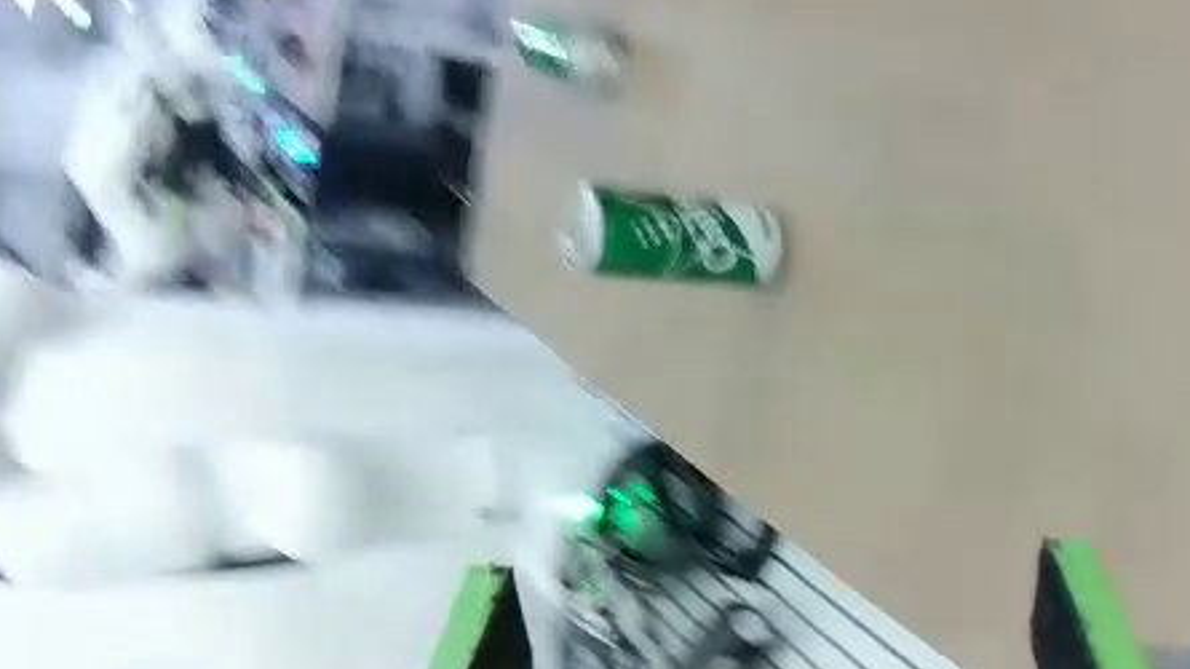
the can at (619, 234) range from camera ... 54cm
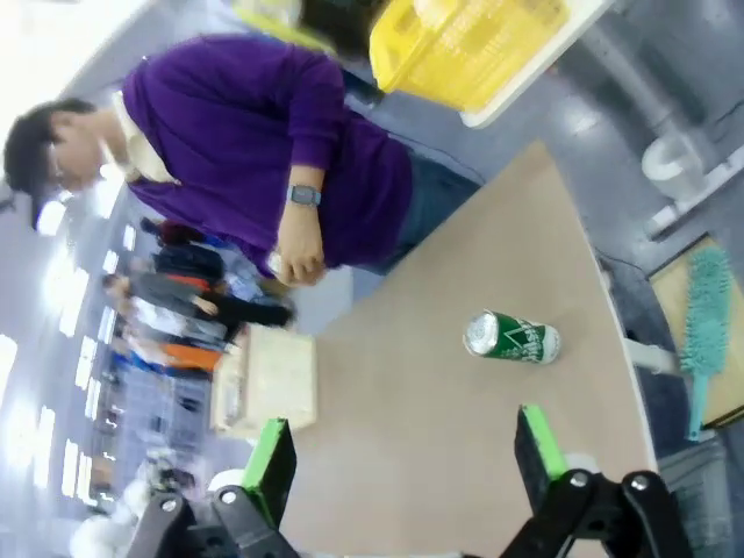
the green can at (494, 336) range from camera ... 42cm
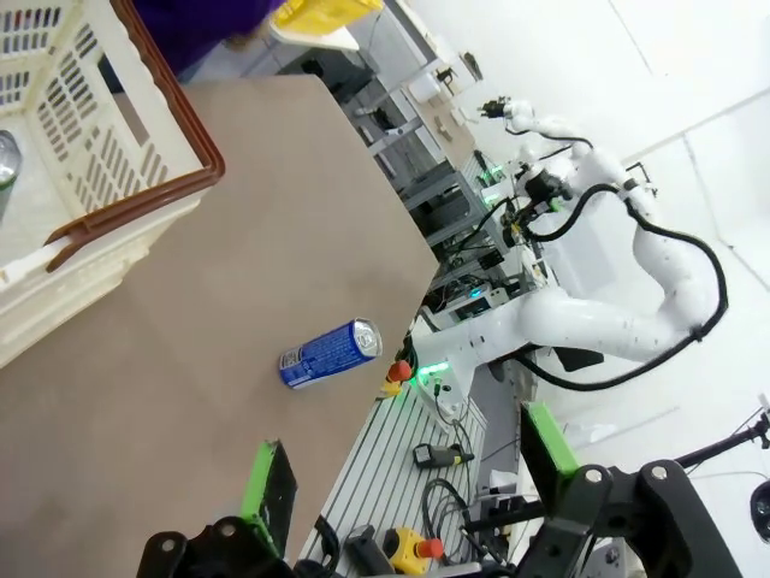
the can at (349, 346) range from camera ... 47cm
